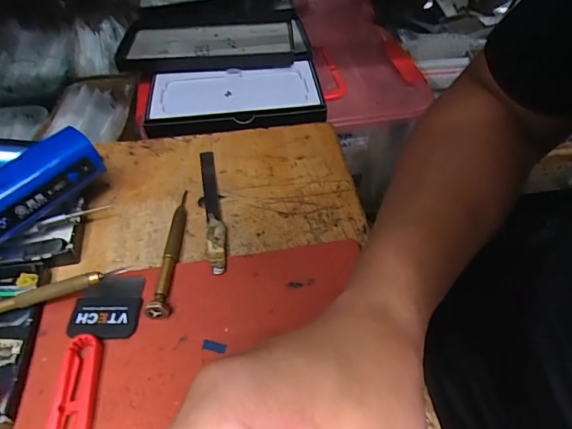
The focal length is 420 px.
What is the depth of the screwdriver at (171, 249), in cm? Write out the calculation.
Opposite edges: (184, 190), (162, 318)
Actual size across the view ≈ 8.7 cm
Apparent size = √((184 − 162)² + (318 − 190)²) = 130 px
Distance from the camera = focal length × actual size / apparent size = 420 × 8.7 / 130 = 28.1 cm
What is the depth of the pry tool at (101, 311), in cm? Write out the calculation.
Opposite edges: (73, 309), (141, 309)
Actual size across the view ≈ 4.1 cm
Apparent size = 141 − 73 = 68 px
Distance from the camera = focal length × actual size / apparent size = 420 × 4.1 / 68 = 25.3 cm
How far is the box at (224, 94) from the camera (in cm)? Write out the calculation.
Opposite edges: (146, 106), (321, 91)
Actual size across the view ≈ 17.7 cm
Apparent size = √((321 − 146)² + (106 − 91)²) = 176 px
Distance from the camera = focal length × actual size / apparent size = 420 × 17.7 / 176 = 42.2 cm
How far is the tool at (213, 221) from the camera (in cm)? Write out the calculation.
Opposite edges: (209, 151), (219, 275)
Actual size across the view ≈ 9.2 cm
Apparent size = √((219 − 209)² + (275 − 151)²) = 124 px
Distance from the camera = focal length × actual size / apparent size = 420 × 9.2 / 124 = 31.2 cm
